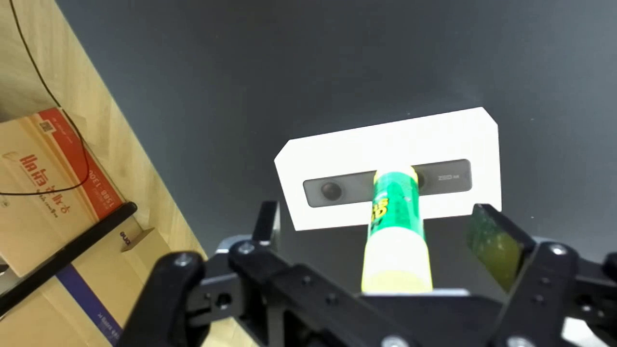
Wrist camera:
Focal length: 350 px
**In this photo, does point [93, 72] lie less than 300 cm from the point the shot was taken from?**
yes

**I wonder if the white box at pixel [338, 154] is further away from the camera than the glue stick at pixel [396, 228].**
yes

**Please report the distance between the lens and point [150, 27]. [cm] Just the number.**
29.4

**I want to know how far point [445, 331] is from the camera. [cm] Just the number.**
8.4

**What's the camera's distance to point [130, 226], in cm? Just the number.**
138.8

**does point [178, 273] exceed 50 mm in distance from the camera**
yes

